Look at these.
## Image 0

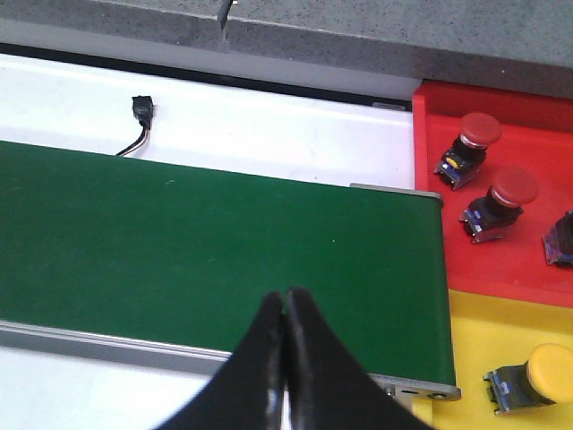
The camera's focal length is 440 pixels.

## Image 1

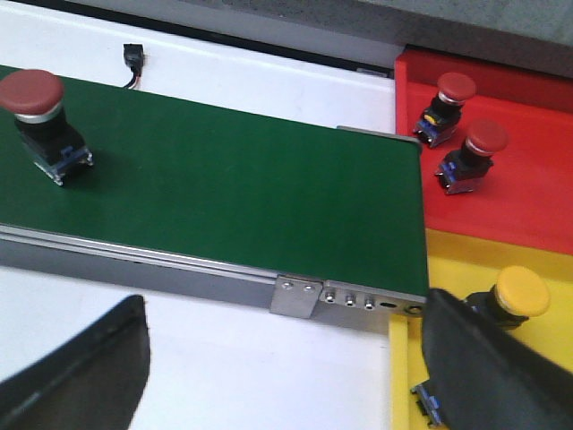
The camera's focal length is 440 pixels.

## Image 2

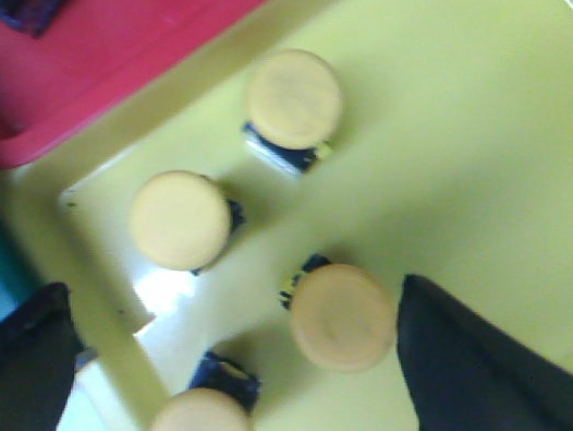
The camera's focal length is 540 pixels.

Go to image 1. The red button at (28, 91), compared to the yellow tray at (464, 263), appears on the left side in the image.
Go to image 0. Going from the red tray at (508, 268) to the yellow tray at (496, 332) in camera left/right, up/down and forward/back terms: 3 centimeters left, 5 centimeters down and 3 centimeters back.
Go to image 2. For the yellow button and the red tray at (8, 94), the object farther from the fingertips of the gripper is the red tray.
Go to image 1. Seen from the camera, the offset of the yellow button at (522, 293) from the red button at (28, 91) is 33 centimeters right, 13 centimeters down and 3 centimeters forward.
